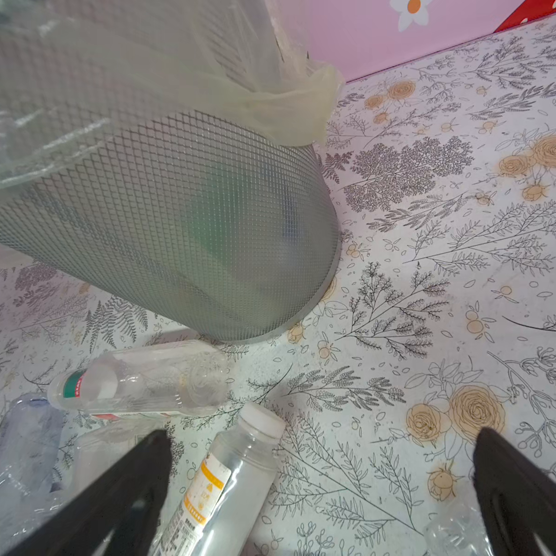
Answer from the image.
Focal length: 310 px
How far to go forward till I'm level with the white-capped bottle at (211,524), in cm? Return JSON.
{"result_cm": 6.2}
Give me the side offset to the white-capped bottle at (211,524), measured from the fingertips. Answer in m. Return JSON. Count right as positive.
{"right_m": -0.080}
